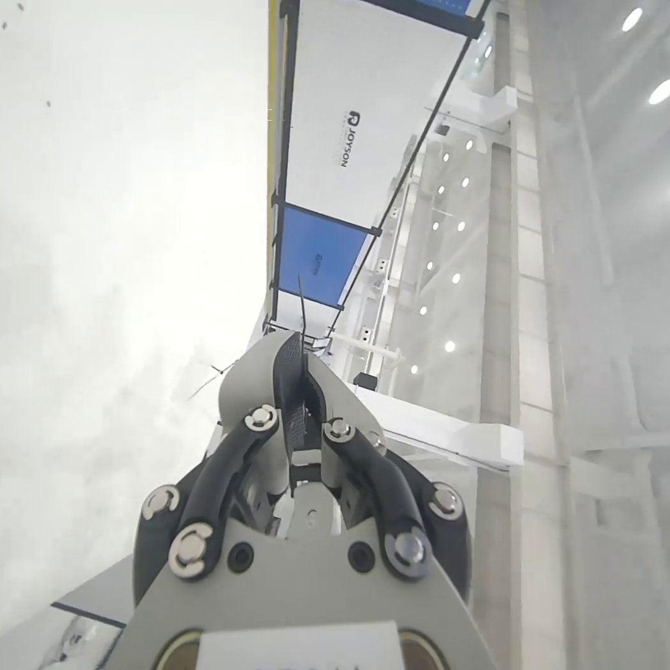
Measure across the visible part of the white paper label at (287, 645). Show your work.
Real size ≈ 3.3 cm
Endpoints: (200, 645), (399, 645)
Size in the image = 399 - 200 = 199 px
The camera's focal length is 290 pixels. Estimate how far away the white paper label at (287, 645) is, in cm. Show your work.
Distance from the camera = focal length * real size / size in the image = 290 * 3.3 / 199 = 4.8 cm
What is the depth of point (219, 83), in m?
0.256
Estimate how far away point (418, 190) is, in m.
5.391
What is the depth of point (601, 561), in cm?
234.4
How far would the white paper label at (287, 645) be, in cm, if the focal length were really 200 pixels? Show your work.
Distance from the camera = focal length * real size / size in the image = 200 * 3.3 / 199 = 3.3 cm
